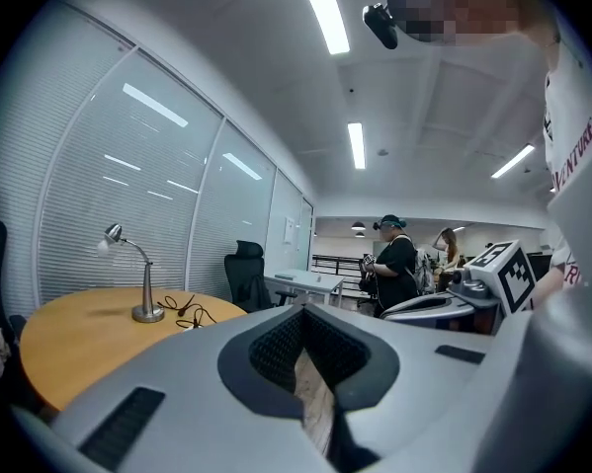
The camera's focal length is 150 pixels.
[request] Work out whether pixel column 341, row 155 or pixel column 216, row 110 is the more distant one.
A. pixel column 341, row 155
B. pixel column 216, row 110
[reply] A.
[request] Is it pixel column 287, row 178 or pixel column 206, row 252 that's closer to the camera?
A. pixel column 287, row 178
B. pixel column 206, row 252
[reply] B.
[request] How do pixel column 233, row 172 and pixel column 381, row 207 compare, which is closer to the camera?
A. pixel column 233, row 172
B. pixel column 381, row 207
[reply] A.
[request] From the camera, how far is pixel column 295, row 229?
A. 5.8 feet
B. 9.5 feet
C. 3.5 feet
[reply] B.
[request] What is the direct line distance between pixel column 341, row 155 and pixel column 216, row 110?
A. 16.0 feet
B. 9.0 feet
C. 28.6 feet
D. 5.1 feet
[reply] B.
